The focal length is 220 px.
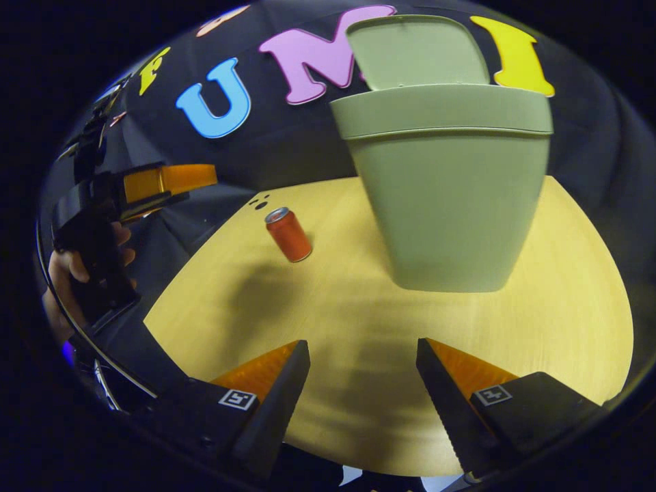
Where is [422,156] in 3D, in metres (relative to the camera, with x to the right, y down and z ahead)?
(0.079, -0.089, 0.163)

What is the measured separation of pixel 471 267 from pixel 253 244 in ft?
1.79

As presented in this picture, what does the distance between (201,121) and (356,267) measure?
0.74m

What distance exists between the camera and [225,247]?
2.209ft

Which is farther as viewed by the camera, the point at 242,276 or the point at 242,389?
the point at 242,276

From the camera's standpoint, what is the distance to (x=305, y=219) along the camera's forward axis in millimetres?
606

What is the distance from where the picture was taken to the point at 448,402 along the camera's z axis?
0.07 metres

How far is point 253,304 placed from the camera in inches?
16.62

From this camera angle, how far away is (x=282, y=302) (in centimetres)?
39.8

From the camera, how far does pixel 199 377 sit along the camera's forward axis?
317 millimetres

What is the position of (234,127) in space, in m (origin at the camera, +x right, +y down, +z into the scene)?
(-0.320, -0.432, 0.569)

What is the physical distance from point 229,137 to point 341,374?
2.641 feet

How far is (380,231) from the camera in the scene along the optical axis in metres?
0.27

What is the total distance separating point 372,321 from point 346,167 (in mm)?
551

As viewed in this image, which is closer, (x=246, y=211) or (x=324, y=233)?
(x=324, y=233)

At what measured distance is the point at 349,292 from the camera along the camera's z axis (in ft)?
1.18

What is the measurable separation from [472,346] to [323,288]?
26.6 centimetres

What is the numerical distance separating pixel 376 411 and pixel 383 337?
0.12 metres

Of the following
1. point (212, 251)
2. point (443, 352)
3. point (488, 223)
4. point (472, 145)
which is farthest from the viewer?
point (212, 251)

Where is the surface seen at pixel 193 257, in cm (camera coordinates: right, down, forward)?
(-52.0, 4.6, 73.2)

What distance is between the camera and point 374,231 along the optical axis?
0.46 metres

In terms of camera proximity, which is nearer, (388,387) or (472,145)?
(472,145)

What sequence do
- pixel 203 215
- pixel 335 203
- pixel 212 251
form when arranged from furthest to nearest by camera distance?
pixel 203 215 → pixel 212 251 → pixel 335 203
